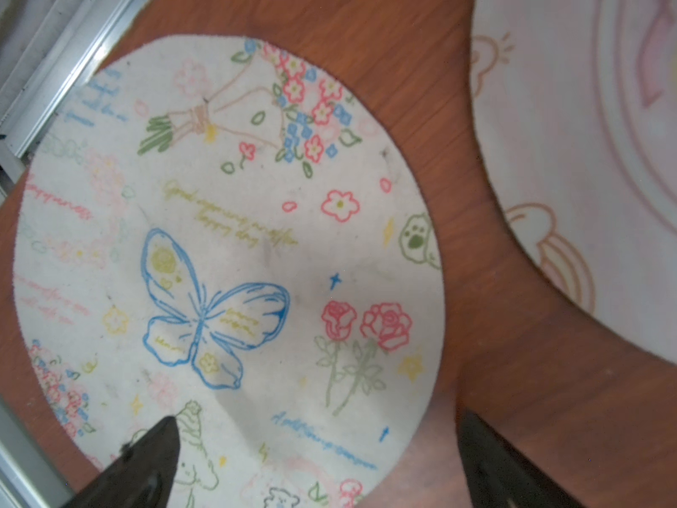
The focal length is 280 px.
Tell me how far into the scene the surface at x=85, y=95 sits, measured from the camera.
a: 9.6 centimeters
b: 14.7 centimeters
a: 9.6 centimeters
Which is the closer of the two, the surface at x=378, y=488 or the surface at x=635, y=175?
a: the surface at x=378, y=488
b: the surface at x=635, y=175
b: the surface at x=635, y=175
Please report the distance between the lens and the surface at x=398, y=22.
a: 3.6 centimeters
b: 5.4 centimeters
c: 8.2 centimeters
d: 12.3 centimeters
c: 8.2 centimeters
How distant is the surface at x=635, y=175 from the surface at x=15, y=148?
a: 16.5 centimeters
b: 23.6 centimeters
b: 23.6 centimeters
